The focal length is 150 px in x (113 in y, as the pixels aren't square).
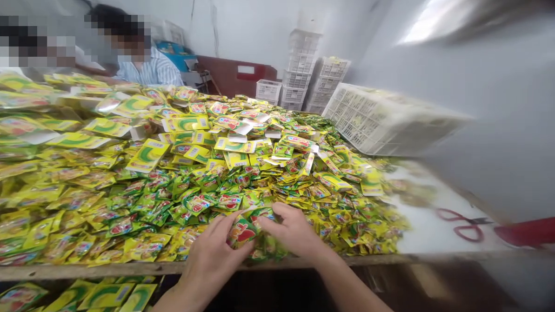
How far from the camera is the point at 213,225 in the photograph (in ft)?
0.846

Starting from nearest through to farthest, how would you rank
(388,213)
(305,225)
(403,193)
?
(305,225)
(388,213)
(403,193)

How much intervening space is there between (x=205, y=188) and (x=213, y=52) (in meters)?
3.608

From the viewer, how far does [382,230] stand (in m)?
0.416

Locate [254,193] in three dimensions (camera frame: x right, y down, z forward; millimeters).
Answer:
(-63, 134, 416)

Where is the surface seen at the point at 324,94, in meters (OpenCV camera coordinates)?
(0.862, -1.514, 2.583)

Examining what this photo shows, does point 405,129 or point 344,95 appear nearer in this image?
point 405,129

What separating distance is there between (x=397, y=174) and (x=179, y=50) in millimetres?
3574

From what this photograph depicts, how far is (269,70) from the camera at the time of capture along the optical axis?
9.543 ft

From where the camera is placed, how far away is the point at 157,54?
939 mm

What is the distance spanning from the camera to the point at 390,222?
1.554 feet

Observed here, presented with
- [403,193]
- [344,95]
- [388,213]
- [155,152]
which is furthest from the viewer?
[344,95]

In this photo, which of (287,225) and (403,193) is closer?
(287,225)

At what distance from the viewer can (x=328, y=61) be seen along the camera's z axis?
81.08 inches

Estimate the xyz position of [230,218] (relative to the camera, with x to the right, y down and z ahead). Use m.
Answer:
(-0.085, 0.149, 0.278)

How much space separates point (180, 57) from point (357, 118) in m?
3.140

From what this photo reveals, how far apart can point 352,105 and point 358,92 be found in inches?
3.71

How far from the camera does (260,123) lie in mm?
508

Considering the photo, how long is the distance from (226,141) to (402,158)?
94.2cm

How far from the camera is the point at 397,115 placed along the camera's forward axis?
57.9 centimetres

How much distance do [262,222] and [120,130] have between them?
1.825ft

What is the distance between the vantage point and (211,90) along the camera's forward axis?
126.21 inches
